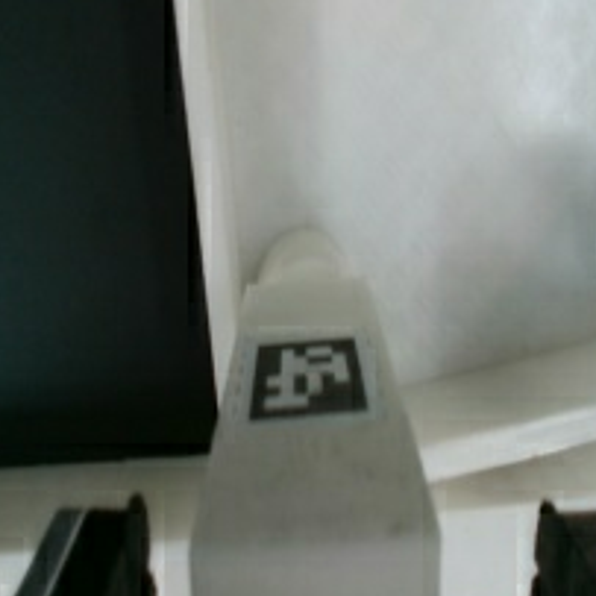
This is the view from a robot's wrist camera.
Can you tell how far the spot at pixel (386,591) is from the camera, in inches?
2.2 inches
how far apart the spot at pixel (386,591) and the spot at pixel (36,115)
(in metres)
0.132 metres
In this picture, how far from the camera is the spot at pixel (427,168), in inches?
5.7 inches
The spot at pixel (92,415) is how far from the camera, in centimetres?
15.4 centimetres
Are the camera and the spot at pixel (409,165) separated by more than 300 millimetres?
Nope
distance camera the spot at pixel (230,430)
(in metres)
0.072 metres
